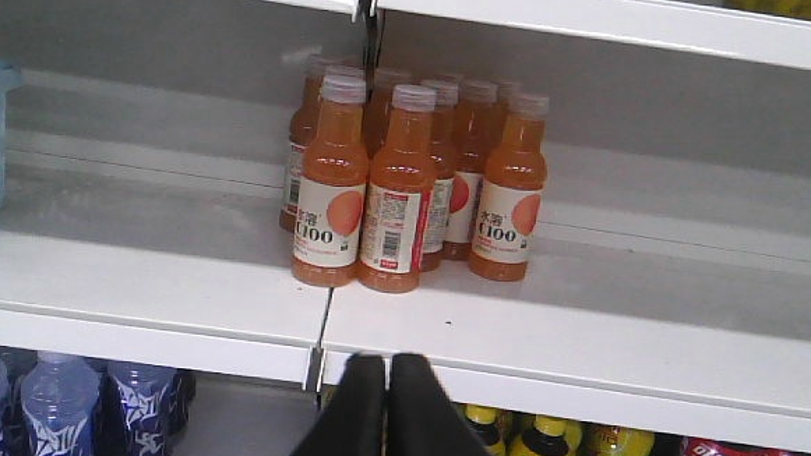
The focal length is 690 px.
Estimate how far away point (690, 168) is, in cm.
85.7
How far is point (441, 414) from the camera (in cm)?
9.4
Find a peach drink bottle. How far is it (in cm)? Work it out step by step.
Location: (335, 159)
Endpoints: (321, 284), (345, 76)
Apparent size = √((345 - 321)² + (284 - 76)²) = 209 px
Real size ≈ 19.8 cm
Depth = focal length · real size / apparent size = 690 · 19.8 / 209 = 65.4 cm
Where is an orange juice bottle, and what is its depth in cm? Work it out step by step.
Location: (404, 173)
Endpoints: (387, 290), (414, 85)
Apparent size = √((414 - 387)² + (290 - 85)²) = 207 px
Real size ≈ 19.7 cm
Depth = focal length · real size / apparent size = 690 · 19.7 / 207 = 65.7 cm
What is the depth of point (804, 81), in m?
0.812
